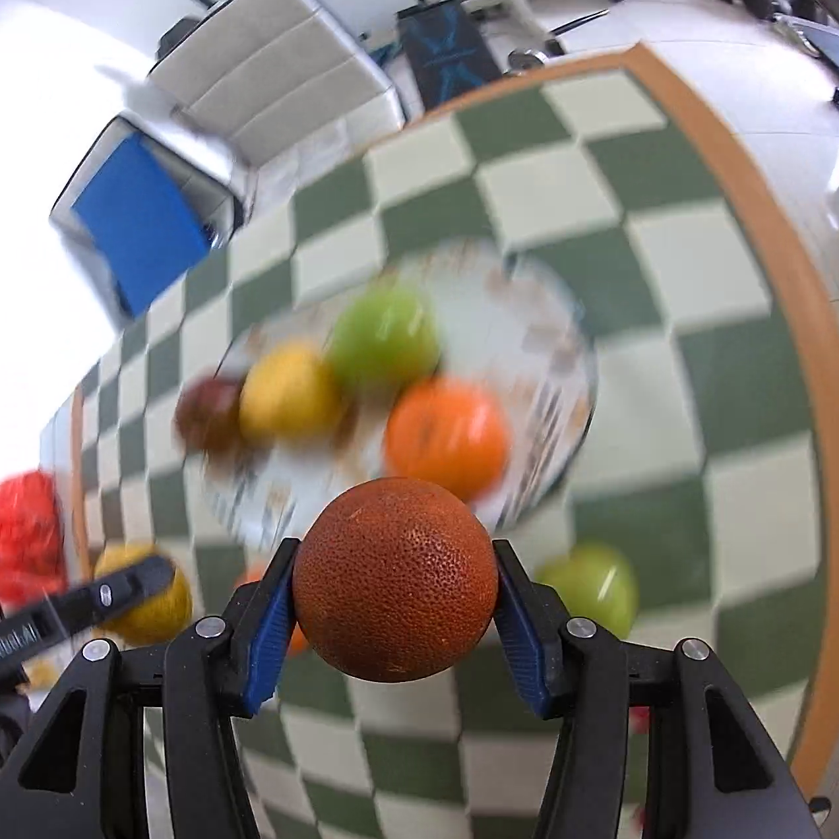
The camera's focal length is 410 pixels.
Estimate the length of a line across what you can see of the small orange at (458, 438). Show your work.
Physical size ≈ 5.8 cm
Endpoints: (391, 413), (507, 457)
Size in pixels = √((507 - 391)² + (457 - 413)²) = 124 px
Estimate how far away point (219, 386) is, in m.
0.23
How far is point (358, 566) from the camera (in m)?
0.09
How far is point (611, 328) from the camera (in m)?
0.19
